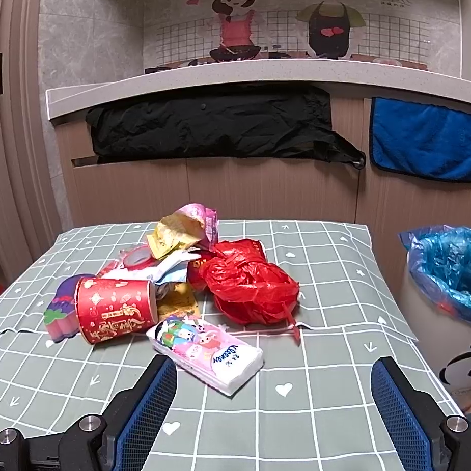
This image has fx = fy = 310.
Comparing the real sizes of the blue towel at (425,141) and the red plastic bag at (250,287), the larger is the blue towel.
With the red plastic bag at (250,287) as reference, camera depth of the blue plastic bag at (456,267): farther.
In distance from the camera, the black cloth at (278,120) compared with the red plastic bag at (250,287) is farther.
